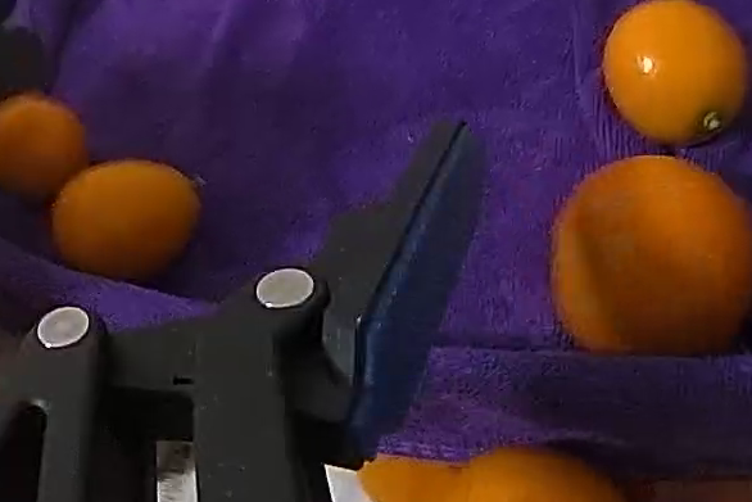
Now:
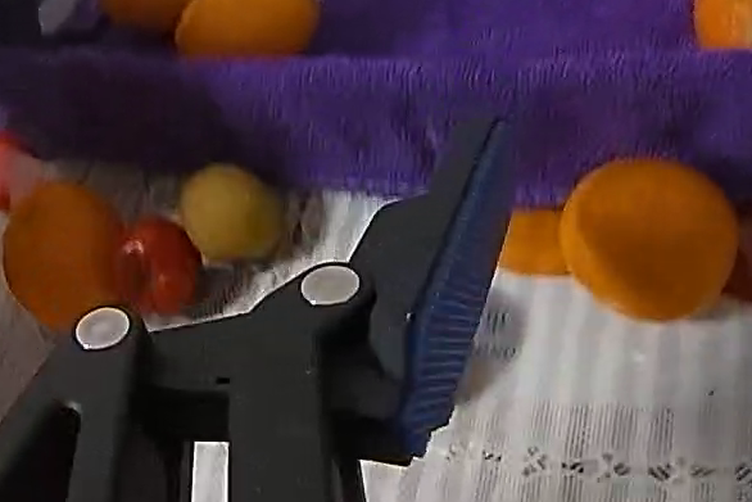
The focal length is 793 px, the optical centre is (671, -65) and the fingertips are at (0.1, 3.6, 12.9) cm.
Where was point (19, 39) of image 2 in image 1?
out of view
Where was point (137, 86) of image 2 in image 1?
[20, 279]
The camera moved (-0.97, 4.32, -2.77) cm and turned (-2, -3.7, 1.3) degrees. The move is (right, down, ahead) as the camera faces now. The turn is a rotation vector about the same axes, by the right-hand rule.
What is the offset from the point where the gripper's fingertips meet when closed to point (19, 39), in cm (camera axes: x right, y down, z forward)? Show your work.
Same point in image 1: out of view, so can't triangulate
Depth: about 20.2 cm
Right of the camera: about -22.4 cm
Down from the camera: about 3.6 cm
Offset = (right, down, depth) - fingertips = (-22.4, 3.6, 20.2) - (0.1, 3.6, 12.9) = (-22.5, 0.0, 7.3) cm
Between the fingers? no
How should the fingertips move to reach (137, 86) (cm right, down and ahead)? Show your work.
Same point in image 1: (20, 279)
Lens distortion: too large to triangulate
Depth: about 16.6 cm
Right of the camera: about -13.6 cm
Down from the camera: about 3.9 cm
Offset = (right, down, depth) - fingertips = (-13.6, 3.9, 16.6) - (0.1, 3.6, 12.9) = (-13.7, 0.3, 3.7) cm
Between the fingers? no
